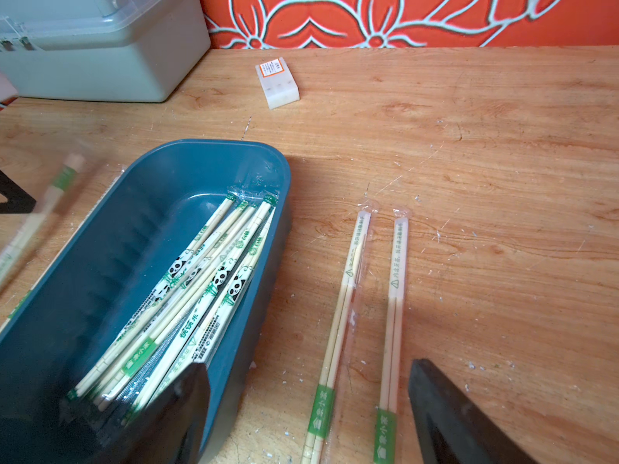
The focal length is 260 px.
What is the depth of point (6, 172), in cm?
38.9
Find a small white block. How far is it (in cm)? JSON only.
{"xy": [274, 73], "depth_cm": 40.4}
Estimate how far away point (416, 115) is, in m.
0.335
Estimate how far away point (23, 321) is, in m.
0.183
